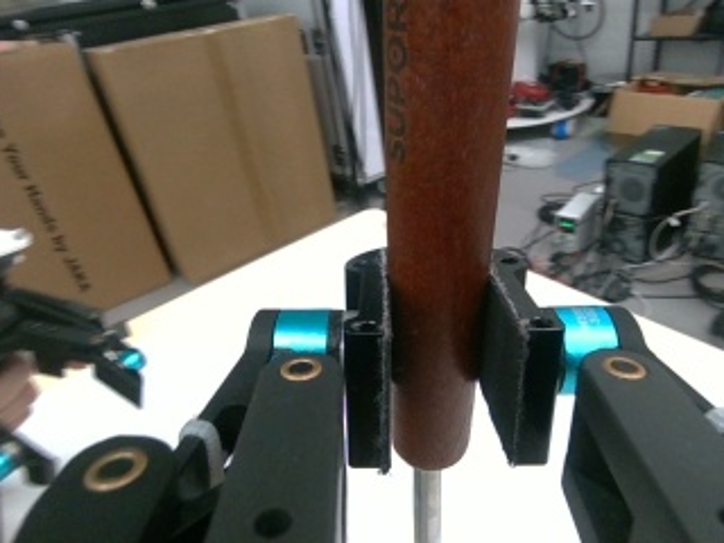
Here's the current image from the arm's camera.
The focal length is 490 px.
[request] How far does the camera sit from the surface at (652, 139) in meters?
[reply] 1.63 metres
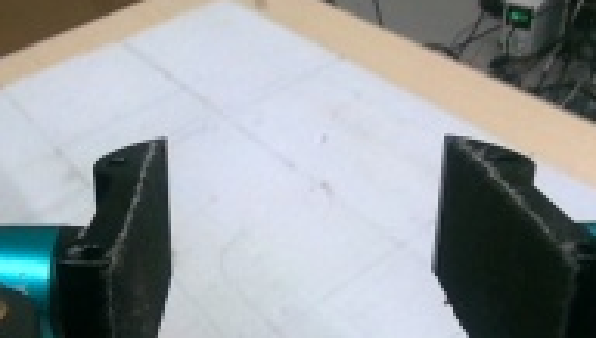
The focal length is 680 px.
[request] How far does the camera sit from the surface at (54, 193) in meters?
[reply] 0.50 metres
